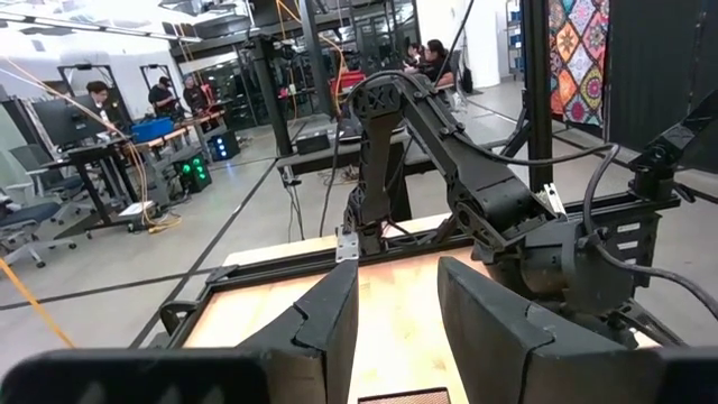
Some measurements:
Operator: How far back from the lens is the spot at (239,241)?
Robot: 314.4 cm
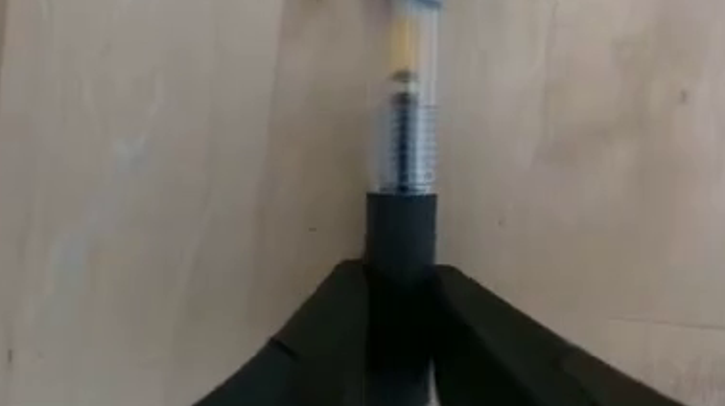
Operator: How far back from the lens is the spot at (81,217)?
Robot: 9.4 cm
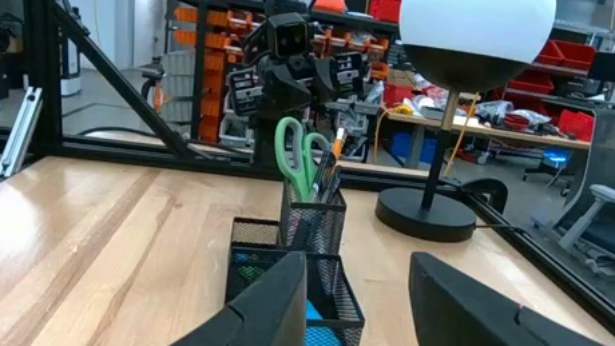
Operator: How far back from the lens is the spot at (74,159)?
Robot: 70.6 cm
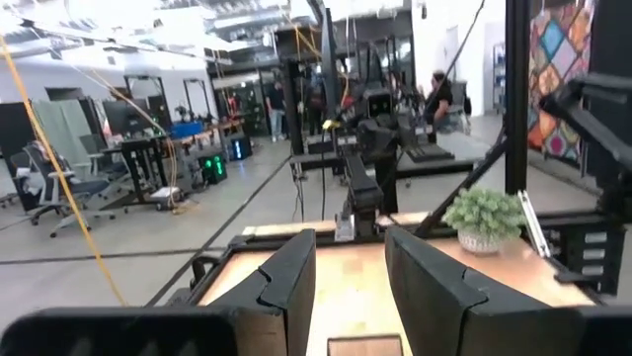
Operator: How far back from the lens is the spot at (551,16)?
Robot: 350.8 cm
